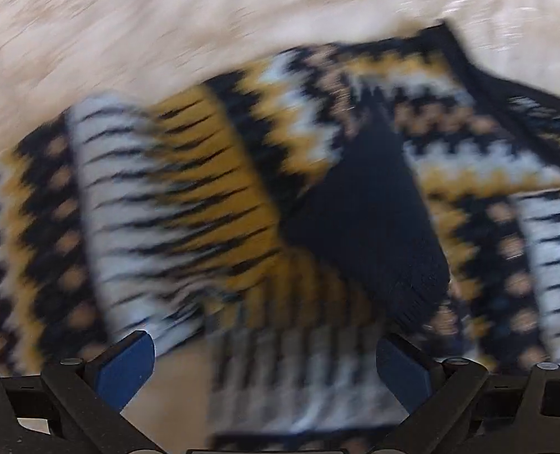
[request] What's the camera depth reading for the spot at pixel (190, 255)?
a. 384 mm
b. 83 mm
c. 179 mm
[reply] c
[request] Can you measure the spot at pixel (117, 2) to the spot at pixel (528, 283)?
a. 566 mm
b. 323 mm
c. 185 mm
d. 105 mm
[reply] b
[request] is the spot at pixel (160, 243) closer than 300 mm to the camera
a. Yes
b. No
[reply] a
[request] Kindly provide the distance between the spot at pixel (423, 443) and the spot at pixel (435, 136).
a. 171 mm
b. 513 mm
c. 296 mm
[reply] a
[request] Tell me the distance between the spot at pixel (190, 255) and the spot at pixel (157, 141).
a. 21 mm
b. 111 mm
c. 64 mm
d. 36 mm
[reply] c
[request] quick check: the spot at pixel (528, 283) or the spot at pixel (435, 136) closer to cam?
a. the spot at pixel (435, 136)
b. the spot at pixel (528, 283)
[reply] b
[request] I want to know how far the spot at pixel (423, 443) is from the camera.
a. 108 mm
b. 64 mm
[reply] b
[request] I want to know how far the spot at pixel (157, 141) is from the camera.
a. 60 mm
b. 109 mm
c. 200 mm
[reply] c
